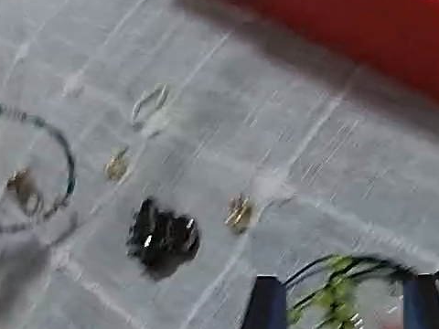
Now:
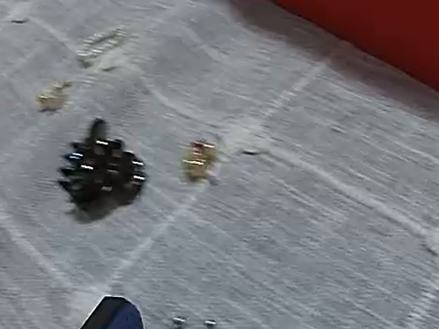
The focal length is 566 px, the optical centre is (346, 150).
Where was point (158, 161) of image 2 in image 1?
[209, 216]
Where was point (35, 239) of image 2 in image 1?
[119, 300]
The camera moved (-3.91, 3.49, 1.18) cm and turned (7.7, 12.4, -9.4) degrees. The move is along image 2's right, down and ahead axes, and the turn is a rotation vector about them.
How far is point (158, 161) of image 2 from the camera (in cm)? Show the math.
In image 1: (209, 216)
Lens distortion: too large to triangulate
Depth ≈ 17.0 cm
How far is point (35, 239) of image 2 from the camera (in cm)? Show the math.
In image 1: (119, 300)
Lens distortion: too large to triangulate
Depth ≈ 14.9 cm
